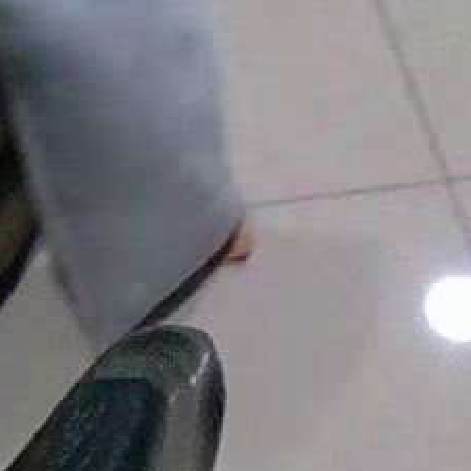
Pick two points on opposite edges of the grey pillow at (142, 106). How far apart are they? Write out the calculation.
True span ≈ 19.5 cm
Edges: (19, 149), (218, 80)
Apparent span = √((218 - 19)² + (149 - 80)²) = 211 px
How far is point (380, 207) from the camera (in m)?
1.021
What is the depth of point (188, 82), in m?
0.789
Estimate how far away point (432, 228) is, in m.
1.003
